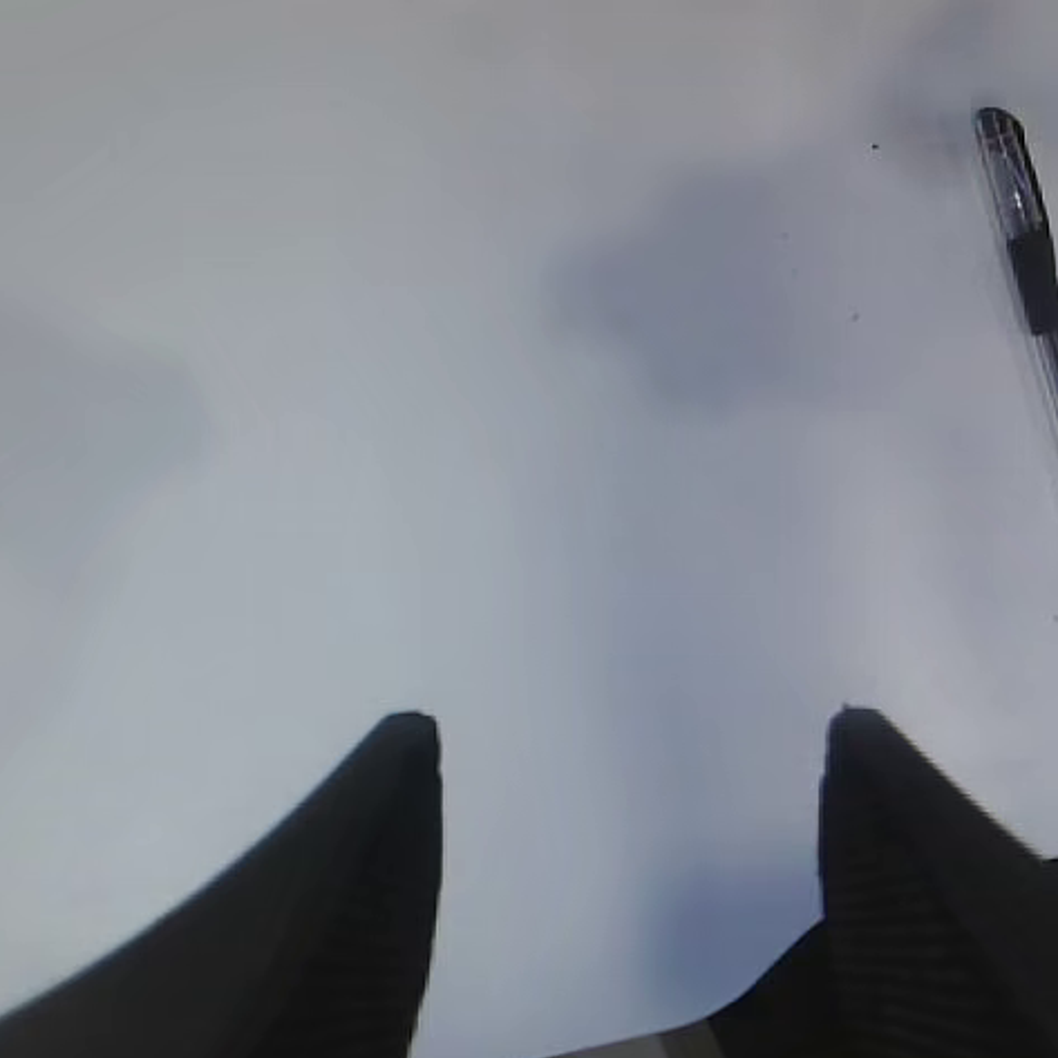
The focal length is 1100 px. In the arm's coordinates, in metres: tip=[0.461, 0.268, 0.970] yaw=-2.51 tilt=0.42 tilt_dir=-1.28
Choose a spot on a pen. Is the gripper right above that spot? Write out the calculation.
Pen: pixel (998, 128)
Going straight down, the gripper lands at: (520, 630)
Error right in the image ≈ 0.139 m
Error up in the image ≈ 0.149 m
Image right, in the arm's axes = (cos(yaw), sin(yaw)) = (cos(-2.51), sin(-2.51)) = (-0.807, -0.590)
Image up, in the arm's axes = (-sin(yaw), cos(yaw)) = (0.590, -0.807)
Move = error right × image right + error up × image up = 0.139 × (-0.807, -0.590) + 0.149 × (0.590, -0.807) = (-0.024, -0.202) m
New position = tip + move = (0.461, 0.268) + (-0.024, -0.202) = (0.437, 0.066) m
Length of the move = √((-0.024)² + (-0.202)²) = 0.203 m
Lined up (within 0.02 m)? 0.203 ≥ 0.02, so no
